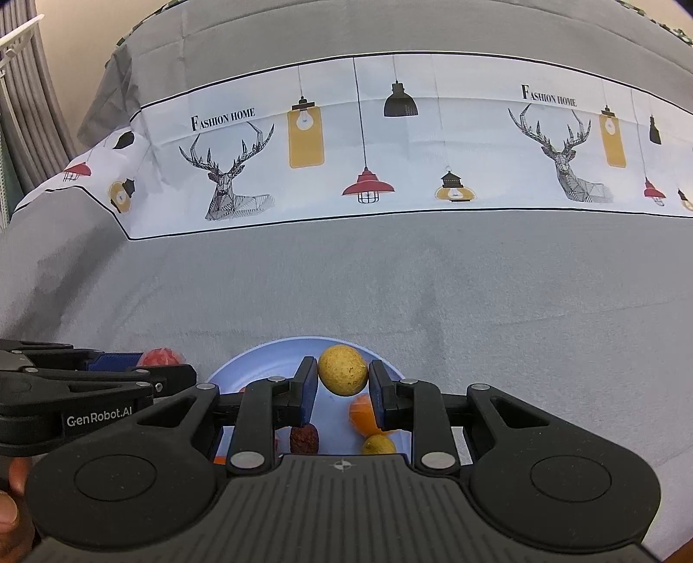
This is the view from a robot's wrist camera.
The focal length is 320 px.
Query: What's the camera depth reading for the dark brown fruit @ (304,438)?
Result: 8.8 in.
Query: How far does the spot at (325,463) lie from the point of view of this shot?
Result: 2.2 in.
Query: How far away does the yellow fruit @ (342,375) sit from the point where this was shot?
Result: 5.4 in.
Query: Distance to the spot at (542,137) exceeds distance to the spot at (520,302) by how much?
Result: 5.8 in.
